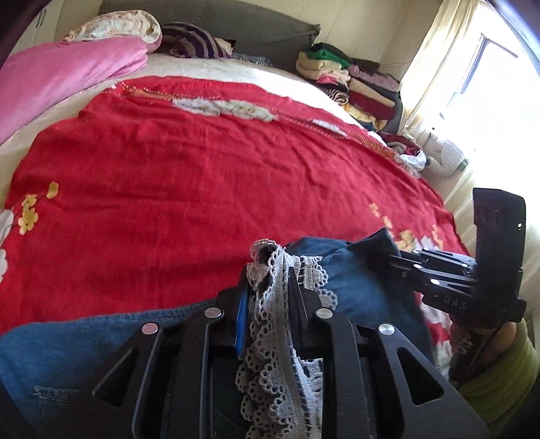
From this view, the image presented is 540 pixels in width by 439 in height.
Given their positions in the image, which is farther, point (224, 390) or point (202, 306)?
point (202, 306)

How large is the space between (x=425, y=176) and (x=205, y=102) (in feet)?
5.57

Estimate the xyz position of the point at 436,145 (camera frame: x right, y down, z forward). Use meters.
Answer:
(1.423, -0.650, 1.230)

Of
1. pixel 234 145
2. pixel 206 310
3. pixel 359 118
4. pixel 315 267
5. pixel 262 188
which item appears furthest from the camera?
pixel 359 118

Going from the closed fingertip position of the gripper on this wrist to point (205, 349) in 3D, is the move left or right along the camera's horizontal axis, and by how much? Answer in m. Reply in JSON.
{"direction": "left", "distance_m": 0.020}

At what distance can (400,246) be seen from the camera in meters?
0.22

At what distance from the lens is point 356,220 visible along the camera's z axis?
0.23 metres

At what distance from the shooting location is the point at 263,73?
2.960 ft

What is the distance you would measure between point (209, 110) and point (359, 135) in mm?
425

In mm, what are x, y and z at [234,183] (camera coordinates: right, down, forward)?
(-32, -38, 196)

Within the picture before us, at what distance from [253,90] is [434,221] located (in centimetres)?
56.0

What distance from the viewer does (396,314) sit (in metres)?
0.14

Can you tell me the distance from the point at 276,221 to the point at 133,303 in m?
0.13

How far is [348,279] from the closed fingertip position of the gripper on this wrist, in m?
0.06

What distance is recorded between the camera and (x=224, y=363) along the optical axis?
0.09m

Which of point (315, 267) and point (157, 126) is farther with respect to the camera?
point (157, 126)

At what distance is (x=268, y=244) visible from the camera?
0.348 feet

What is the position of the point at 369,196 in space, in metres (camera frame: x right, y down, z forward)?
(0.160, -0.042, 0.298)

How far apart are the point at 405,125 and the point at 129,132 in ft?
6.28

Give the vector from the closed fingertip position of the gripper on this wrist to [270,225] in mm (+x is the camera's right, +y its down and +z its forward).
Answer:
(2, -32, 47)

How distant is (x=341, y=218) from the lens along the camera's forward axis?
0.22 m

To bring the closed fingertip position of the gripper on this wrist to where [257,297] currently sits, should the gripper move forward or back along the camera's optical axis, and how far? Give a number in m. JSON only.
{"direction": "back", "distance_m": 0.040}

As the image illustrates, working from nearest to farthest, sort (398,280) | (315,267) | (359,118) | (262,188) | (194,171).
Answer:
1. (315,267)
2. (398,280)
3. (194,171)
4. (262,188)
5. (359,118)

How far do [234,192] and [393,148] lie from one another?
63.76 inches

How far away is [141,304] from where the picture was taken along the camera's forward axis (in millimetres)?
100

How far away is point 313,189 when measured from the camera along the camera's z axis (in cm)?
23.9

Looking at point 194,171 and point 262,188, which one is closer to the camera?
point 194,171
